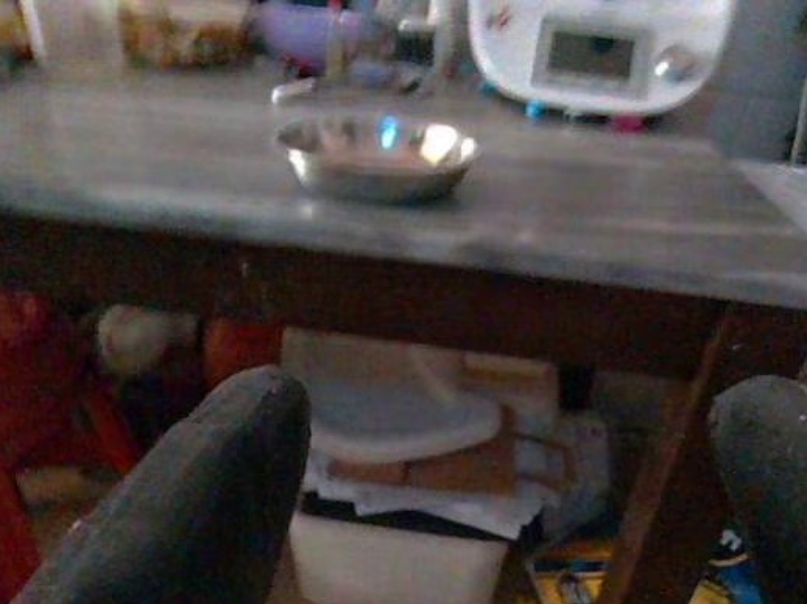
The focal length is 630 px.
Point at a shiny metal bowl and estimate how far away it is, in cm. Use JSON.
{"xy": [338, 148], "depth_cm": 44.3}
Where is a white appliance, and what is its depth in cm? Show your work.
Position in the image: (570, 55)
Endpoints: (474, 57), (718, 57)
Apparent span = 718 - 474 = 244 px
True span ≈ 24.8 cm
Distance from the camera = focal length * true span / apparent span = 630 * 24.8 / 244 = 64.0 cm
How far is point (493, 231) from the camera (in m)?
0.355
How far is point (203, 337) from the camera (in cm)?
101.8
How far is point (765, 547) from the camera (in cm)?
8.4
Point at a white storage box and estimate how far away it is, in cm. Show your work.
Position in the image: (352, 564)
Endpoints: (295, 556), (494, 585)
Apparent span = sqrt((494 - 295)^2 + (585 - 556)^2) = 201 px
True span ≈ 27.3 cm
Distance from the camera = focal length * true span / apparent span = 630 * 27.3 / 201 = 85.6 cm
